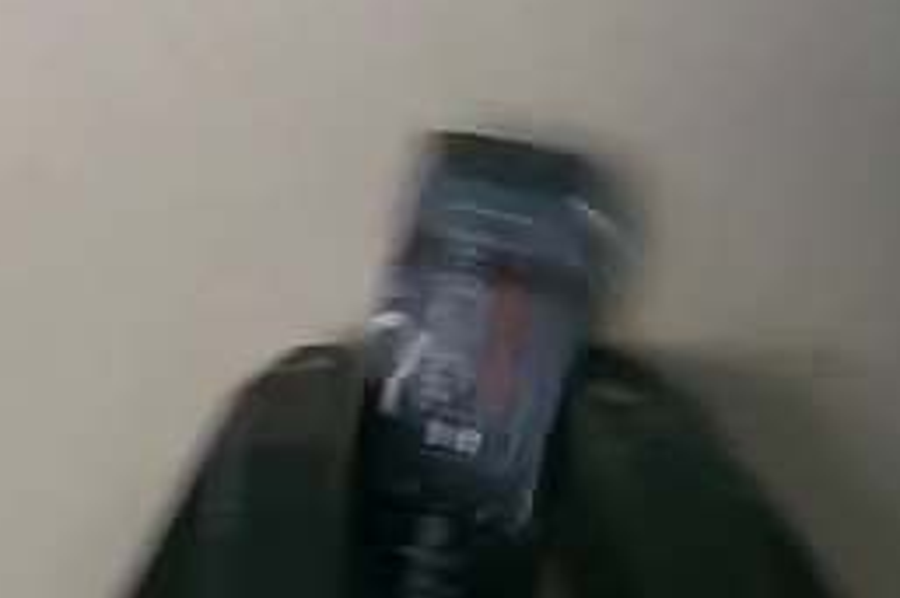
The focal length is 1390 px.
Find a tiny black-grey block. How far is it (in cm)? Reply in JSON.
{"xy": [478, 323], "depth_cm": 11.2}
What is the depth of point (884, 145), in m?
0.123
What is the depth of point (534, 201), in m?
0.112
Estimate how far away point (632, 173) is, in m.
0.126
